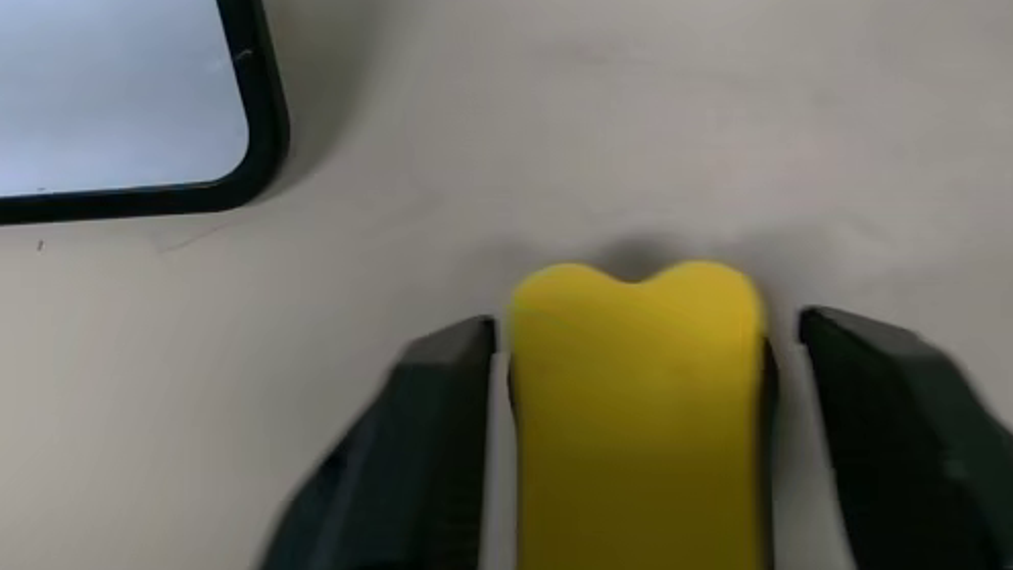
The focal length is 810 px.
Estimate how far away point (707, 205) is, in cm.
11.5
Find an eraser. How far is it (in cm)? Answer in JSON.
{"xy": [636, 479], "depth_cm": 9.2}
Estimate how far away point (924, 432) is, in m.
0.072
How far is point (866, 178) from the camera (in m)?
0.114
